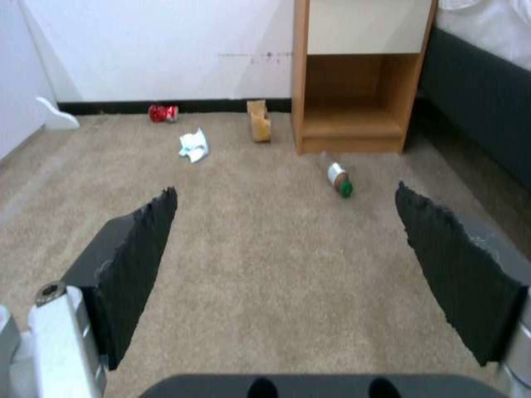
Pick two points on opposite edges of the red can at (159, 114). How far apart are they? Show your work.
True size ≈ 13.2 cm
Opposite edges: (148, 114), (177, 114)
Size in the image = 177 - 148 = 29 px
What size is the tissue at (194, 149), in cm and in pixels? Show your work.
True size ≈ 11.5 cm
Opposite edges: (187, 133), (199, 160)
Size in the image = √((199 - 187)² + (160 - 133)²) = 30 px
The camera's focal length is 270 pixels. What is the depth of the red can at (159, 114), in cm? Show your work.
Depth = focal length · true size / size in the image = 270 · 13.2 / 29 = 122.9 cm
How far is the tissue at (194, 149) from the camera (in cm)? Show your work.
Depth = focal length · true size / size in the image = 270 · 11.5 / 30 = 103.5 cm
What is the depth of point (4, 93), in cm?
97.4
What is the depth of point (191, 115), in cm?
122.9
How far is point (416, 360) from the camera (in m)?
0.507
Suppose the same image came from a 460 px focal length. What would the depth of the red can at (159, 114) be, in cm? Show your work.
Depth = focal length · true size / size in the image = 460 · 13.2 / 29 = 209.4 cm
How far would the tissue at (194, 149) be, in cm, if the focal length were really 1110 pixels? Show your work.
Depth = focal length · true size / size in the image = 1110 · 11.5 / 30 = 425.5 cm
